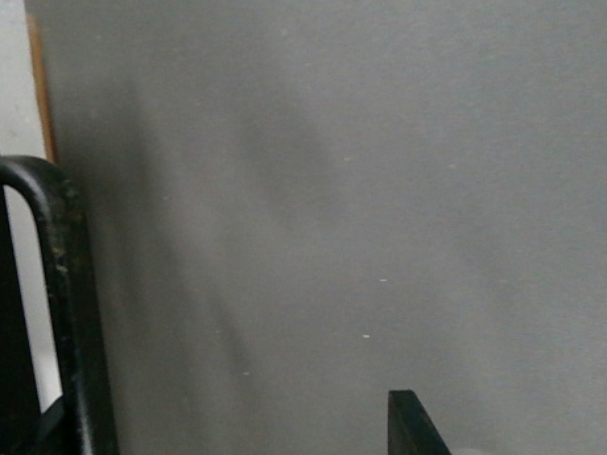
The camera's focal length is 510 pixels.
Distance of the spot at (38, 264) from the lens? Report lengths in cm. Just the number.
15.7
how far the spot at (372, 296) from the spot at (560, 310)
Report lengths in cm. Just the number.
9.2
distance the spot at (77, 377) and the spot at (284, 61)
Report lengths in cm. Just the number.
19.5
the camera and the spot at (77, 377) more than 20 centimeters apart?
no
How much distance separates the camera from the spot at (372, 296)? Report lengths in cm. Just the number.
27.5
